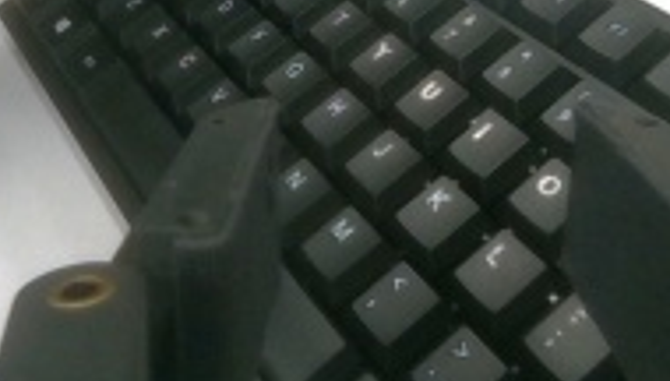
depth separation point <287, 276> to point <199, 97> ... 3.8 cm
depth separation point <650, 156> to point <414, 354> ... 7.0 cm
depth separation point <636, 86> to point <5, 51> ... 10.7 cm
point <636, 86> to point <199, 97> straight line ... 11.0 cm
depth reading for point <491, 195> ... 16.3 cm
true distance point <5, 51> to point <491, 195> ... 19.3 cm
